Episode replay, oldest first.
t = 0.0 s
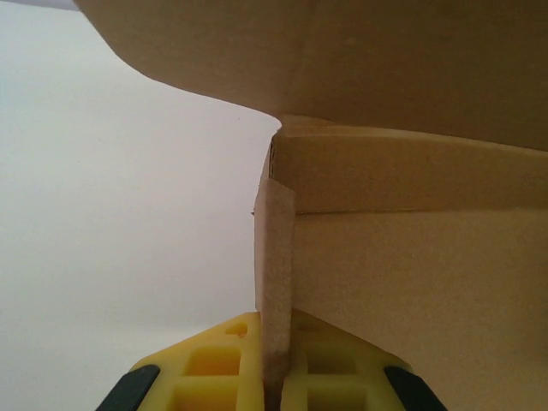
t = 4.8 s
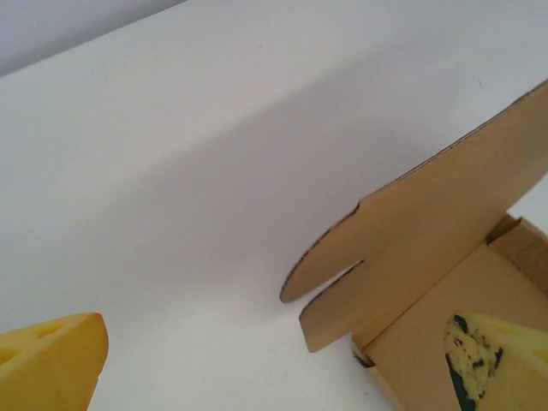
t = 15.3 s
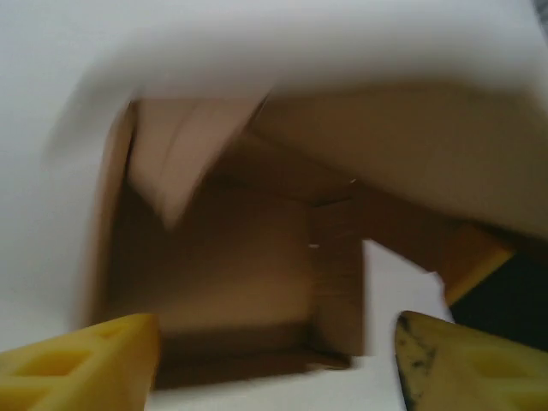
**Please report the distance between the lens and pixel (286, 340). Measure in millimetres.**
213mm

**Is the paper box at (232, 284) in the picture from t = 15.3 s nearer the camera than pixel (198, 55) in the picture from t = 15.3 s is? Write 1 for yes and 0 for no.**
1

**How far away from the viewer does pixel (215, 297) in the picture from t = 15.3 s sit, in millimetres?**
202mm

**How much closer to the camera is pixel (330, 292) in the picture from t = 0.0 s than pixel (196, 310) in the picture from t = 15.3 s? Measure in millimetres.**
63mm

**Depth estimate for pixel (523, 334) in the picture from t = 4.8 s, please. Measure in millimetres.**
71mm

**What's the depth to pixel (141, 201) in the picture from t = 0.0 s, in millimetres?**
273mm

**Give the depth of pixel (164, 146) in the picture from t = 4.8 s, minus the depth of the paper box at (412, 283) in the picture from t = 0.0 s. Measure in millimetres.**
161mm

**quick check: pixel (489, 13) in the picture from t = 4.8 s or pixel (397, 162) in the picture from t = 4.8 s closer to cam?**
pixel (397, 162) in the picture from t = 4.8 s

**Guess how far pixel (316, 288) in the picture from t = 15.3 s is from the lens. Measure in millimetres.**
228mm

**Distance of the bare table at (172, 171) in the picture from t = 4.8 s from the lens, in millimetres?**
290mm

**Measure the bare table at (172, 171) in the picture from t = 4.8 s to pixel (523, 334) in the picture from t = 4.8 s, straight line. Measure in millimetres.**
265mm

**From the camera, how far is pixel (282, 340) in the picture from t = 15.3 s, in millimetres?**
212mm

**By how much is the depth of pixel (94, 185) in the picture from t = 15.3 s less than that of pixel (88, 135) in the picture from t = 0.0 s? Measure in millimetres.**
105mm

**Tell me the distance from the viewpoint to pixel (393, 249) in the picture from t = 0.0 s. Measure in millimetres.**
137mm

